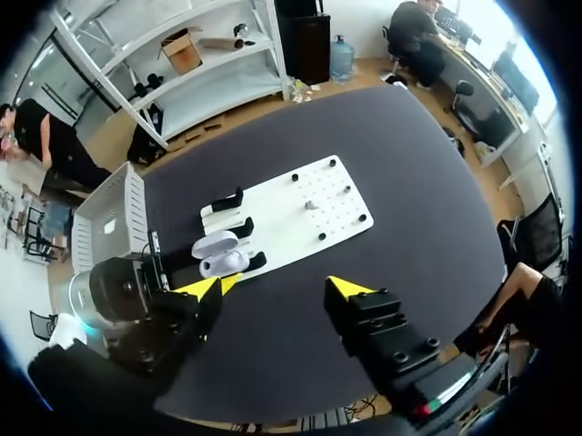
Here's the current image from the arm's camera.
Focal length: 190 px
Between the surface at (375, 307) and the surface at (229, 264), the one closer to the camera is the surface at (375, 307).
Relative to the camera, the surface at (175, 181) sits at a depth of 41 cm.
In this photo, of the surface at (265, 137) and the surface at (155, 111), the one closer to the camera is the surface at (265, 137).
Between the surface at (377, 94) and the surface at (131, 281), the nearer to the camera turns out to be the surface at (131, 281).
